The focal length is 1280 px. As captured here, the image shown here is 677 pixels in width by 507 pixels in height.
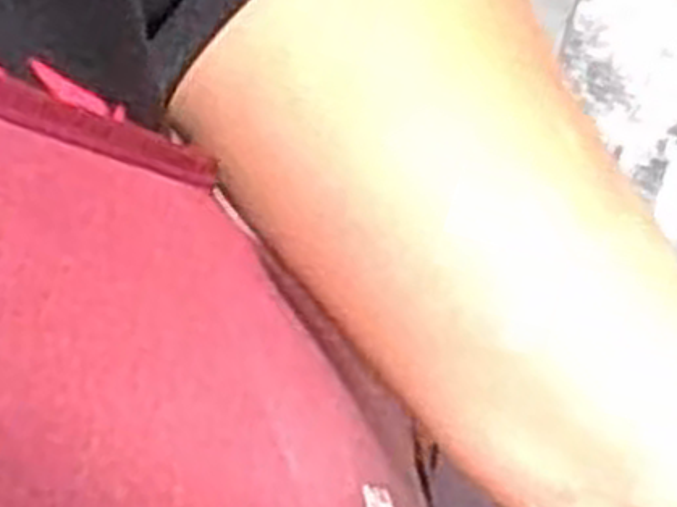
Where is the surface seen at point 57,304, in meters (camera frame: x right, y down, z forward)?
(-0.046, 0.008, 0.221)

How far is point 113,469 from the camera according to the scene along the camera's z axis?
229 mm

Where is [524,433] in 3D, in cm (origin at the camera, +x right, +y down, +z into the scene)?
(4.2, 4.0, 28.9)

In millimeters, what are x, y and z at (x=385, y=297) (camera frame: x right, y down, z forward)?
(12, 10, 303)

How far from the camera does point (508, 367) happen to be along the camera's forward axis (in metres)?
0.288

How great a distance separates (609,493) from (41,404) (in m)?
0.126

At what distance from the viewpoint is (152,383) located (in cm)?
24.3

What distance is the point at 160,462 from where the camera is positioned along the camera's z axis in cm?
24.1

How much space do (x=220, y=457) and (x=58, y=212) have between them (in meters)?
0.064

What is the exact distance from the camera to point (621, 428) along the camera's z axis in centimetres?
28.0

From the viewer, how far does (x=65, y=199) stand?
8.83 inches

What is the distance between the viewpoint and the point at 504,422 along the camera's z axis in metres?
0.292

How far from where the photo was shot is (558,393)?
283 millimetres

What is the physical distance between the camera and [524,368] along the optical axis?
0.286m
